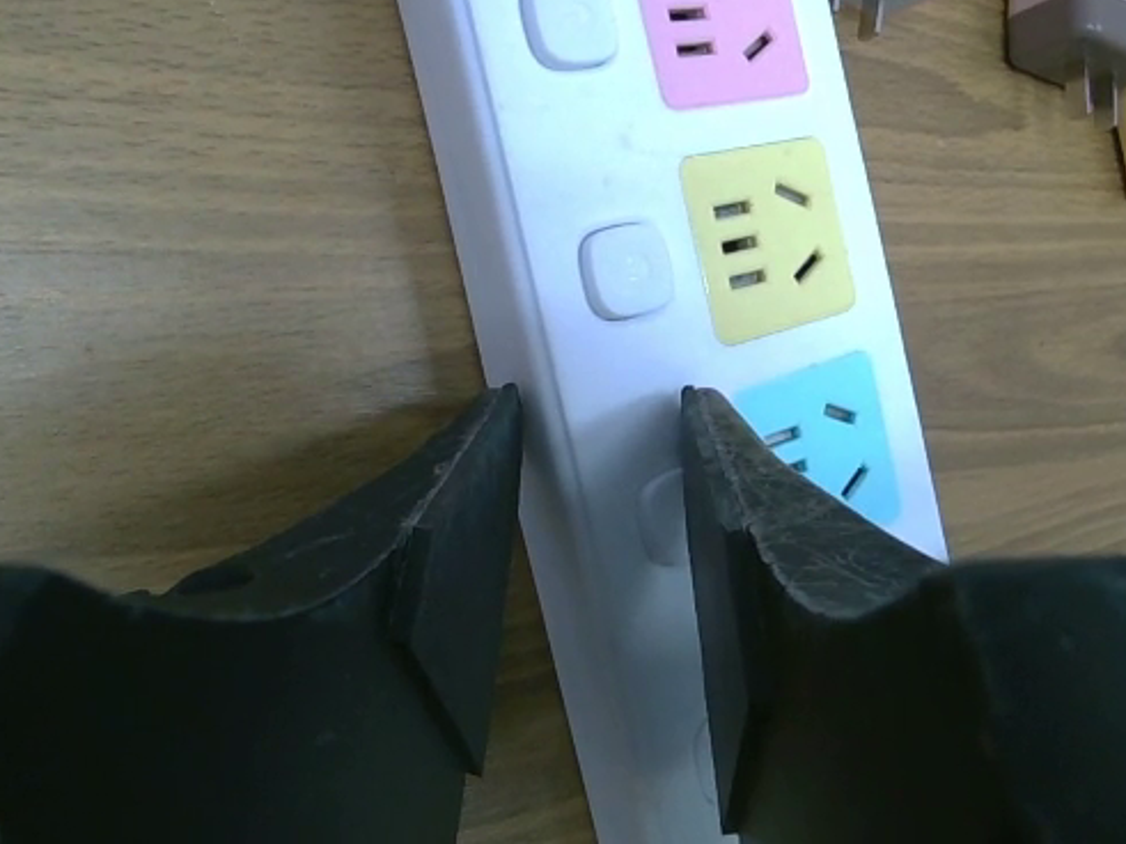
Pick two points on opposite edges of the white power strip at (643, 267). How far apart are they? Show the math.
Actual span ≈ 7.9 cm
Opposite edges: (472, 308), (874, 214)
Span in pixels = √((874 − 472)² + (308 − 214)²) = 413 px
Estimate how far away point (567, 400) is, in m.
0.143
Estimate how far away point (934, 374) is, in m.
0.223
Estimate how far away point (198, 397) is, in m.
0.142
